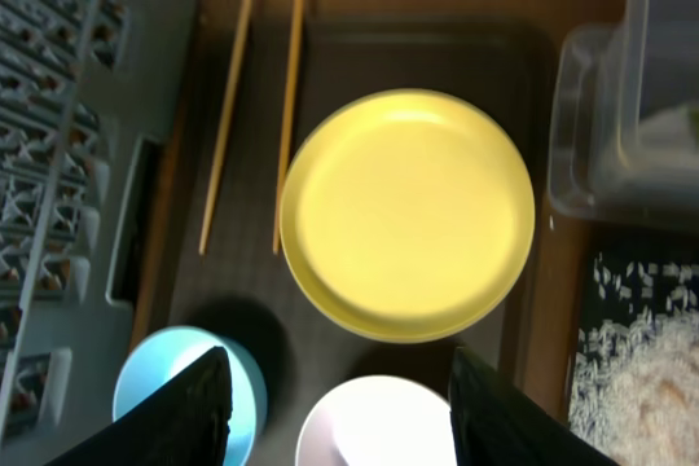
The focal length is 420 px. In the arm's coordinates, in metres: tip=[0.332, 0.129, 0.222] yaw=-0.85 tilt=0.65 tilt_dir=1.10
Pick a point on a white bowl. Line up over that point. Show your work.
White bowl: at (378, 422)
Spot straight below the gripper: (417, 329)
Error right in the picture ≈ -0.030 m
Error up in the picture ≈ -0.066 m
Picture right, in the arm's axes = (cos(yaw), sin(yaw)) = (cos(-0.85), sin(-0.85)) = (0.660, -0.751)
Picture up, in the arm's axes = (-sin(yaw), cos(yaw)) = (0.751, 0.660)
Move = error right × picture right + error up × picture up = -0.030 × (0.660, -0.751) + (-0.066) × (0.751, 0.660) = (-0.069, -0.021) m
New position = tip + move = (0.332, 0.129) + (-0.069, -0.021) = (0.263, 0.108) m
Distance to move = √((-0.069)² + (-0.021)²) = 0.072 m
Already lined up (within 0.02 m)? 0.072 ≥ 0.02, so no
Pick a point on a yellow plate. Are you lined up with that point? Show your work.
Yellow plate: at (409, 205)
Spot straight below the gripper: (417, 329)
Error right in the picture ≈ -0.005 m
Error up in the picture ≈ 0.093 m
Picture right, in the arm's axes = (cos(yaw), sin(yaw)) = (cos(-0.85), sin(-0.85)) = (0.660, -0.751)
Picture up, in the arm's axes = (-sin(yaw), cos(yaw)) = (0.751, 0.660)
Move = error right × picture right + error up × picture up = -0.005 × (0.660, -0.751) + 0.093 × (0.751, 0.660) = (0.067, 0.065) m
New position = tip + move = (0.332, 0.129) + (0.067, 0.065) = (0.399, 0.194) m
Distance to move = √(0.067² + 0.065²) = 0.093 m
Lined up (within 0.02 m)? 0.093 ≥ 0.02, so no
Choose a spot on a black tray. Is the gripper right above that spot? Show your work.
Black tray: at (482, 60)
Spot straight below the gripper: (417, 329)
Error right in the picture ≈ 0.054 m
Error up in the picture ≈ 0.207 m
Picture right, in the arm's axes = (cos(yaw), sin(yaw)) = (cos(-0.85), sin(-0.85)) = (0.660, -0.751)
Picture up, in the arm's axes = (-sin(yaw), cos(yaw)) = (0.751, 0.660)
Move = error right × picture right + error up × picture up = 0.054 × (0.660, -0.751) + 0.207 × (0.751, 0.660) = (0.191, 0.096) m
New position = tip + move = (0.332, 0.129) + (0.191, 0.096) = (0.523, 0.225) m
Distance to move = √(0.191² + 0.096²) = 0.214 m
Lined up (within 0.02 m)? 0.214 ≥ 0.02, so no
